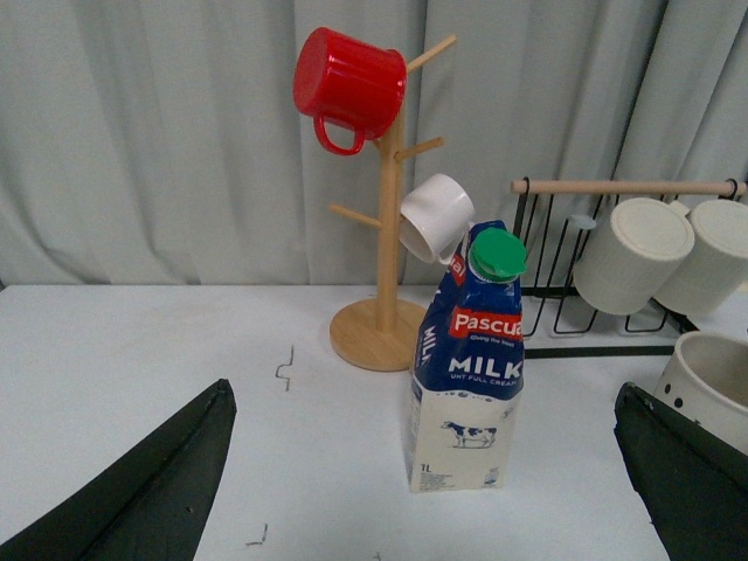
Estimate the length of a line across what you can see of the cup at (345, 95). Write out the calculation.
Actual size ≈ 8.9 cm
Opposite edges: (295, 79), (397, 112)
Size in the image = √((397 - 295)² + (112 - 79)²) = 107 px
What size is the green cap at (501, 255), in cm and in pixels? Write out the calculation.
Actual size ≈ 3.1 cm
Opposite edges: (470, 255), (525, 255)
Size in the image = 525 - 470 = 55 px
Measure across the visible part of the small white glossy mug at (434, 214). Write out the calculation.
Actual size ≈ 8.5 cm
Opposite edges: (412, 254), (454, 182)
Size in the image = √((454 - 412)² + (254 - 182)²) = 83 px
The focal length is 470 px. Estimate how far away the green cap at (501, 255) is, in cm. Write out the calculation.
Depth = focal length × actual size / size in the image = 470 × 3.1 / 55 = 26.5 cm
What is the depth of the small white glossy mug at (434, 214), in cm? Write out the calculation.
Depth = focal length × actual size / size in the image = 470 × 8.5 / 83 = 48.1 cm
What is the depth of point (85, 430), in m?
0.416
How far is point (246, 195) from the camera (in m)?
0.537
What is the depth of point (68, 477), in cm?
37.5
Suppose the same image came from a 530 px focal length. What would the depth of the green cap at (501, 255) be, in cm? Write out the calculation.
Depth = focal length × actual size / size in the image = 530 × 3.1 / 55 = 29.9 cm
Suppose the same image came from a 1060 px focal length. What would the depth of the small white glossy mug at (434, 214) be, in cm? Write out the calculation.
Depth = focal length × actual size / size in the image = 1060 × 8.5 / 83 = 108.6 cm
